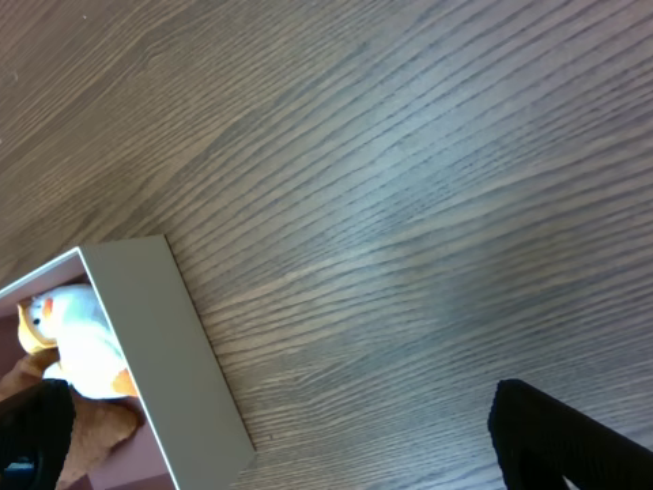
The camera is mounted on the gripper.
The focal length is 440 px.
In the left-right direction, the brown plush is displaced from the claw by 14.1 cm left.
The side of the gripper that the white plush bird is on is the left.
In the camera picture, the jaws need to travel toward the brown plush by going down.
